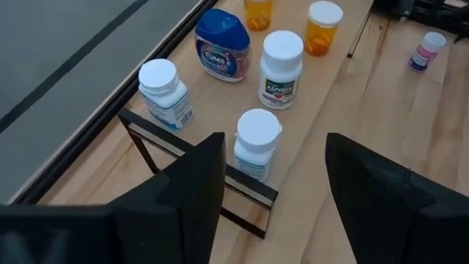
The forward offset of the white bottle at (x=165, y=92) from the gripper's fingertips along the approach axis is 0.201 m.
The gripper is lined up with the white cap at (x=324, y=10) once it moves 0.084 m right and 0.023 m up.
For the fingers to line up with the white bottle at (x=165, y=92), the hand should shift 0.100 m left.
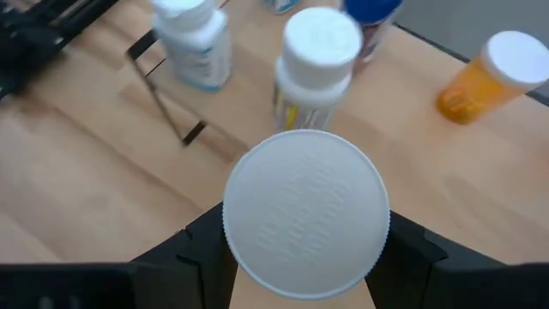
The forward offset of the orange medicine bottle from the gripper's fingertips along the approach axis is 0.099 m.
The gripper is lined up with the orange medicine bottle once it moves 0.149 m right and 0.044 m up.
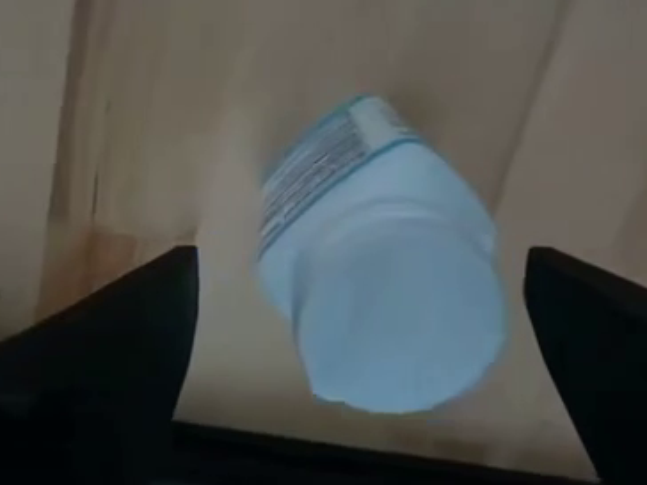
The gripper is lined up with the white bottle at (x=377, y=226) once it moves 0.001 m right and 0.011 m up.
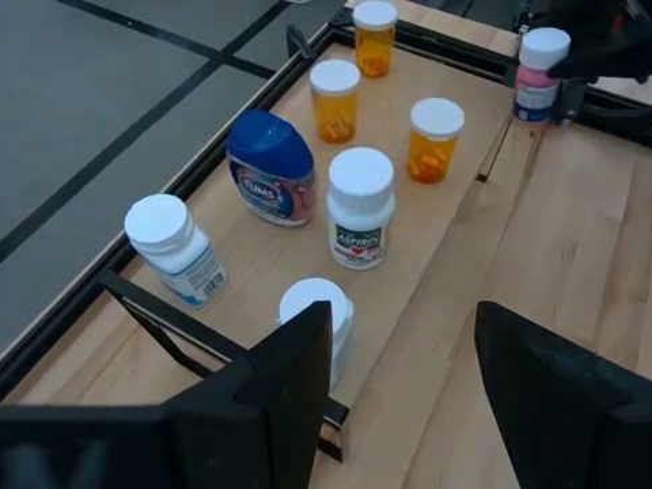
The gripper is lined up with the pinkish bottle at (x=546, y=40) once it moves 0.136 m right and 0.095 m up.
